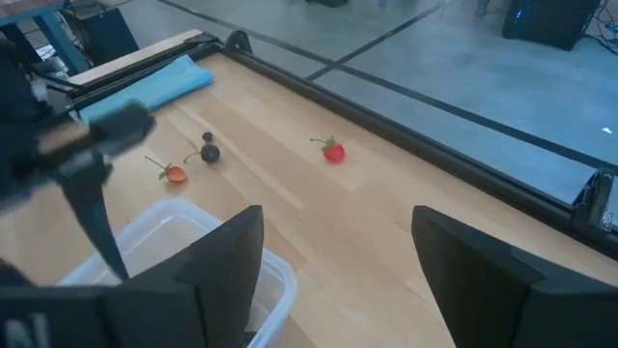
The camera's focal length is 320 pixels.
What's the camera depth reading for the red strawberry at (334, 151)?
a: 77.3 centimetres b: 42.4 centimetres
b
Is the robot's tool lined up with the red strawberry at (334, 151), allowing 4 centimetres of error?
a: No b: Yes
a
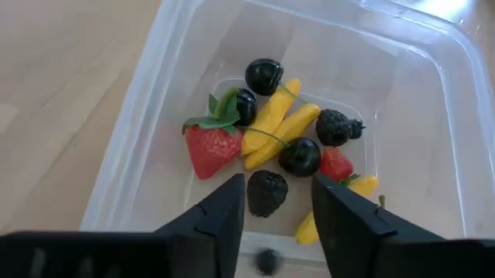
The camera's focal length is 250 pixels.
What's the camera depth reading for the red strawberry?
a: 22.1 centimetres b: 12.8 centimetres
b
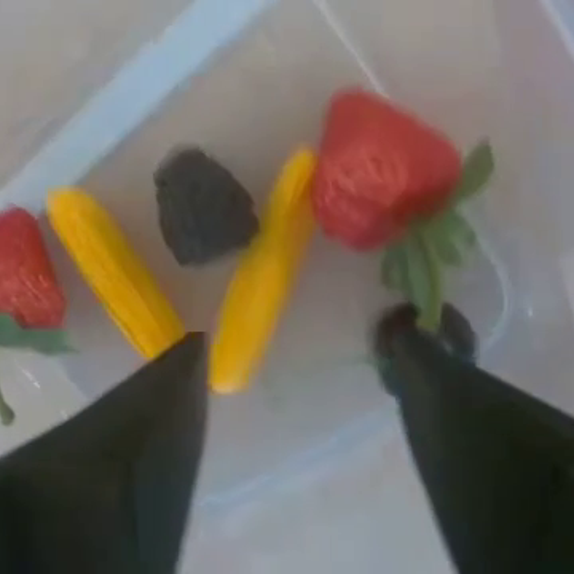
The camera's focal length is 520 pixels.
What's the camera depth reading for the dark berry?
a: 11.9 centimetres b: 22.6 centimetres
a
